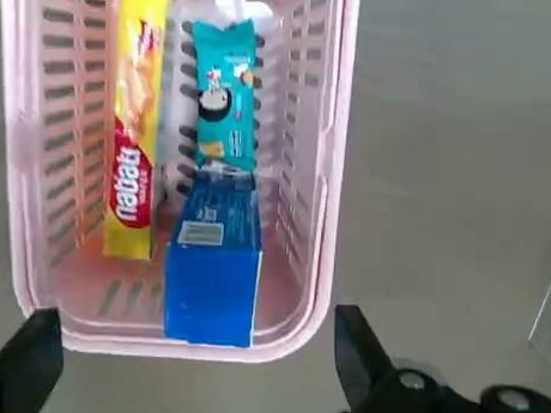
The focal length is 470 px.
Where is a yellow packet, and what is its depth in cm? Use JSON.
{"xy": [143, 2], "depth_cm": 31.0}
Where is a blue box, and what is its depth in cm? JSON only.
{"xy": [215, 250], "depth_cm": 25.8}
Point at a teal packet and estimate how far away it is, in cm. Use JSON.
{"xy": [224, 50], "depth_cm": 37.4}
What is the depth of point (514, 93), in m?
0.41
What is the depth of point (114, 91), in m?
0.42
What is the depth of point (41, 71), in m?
0.28
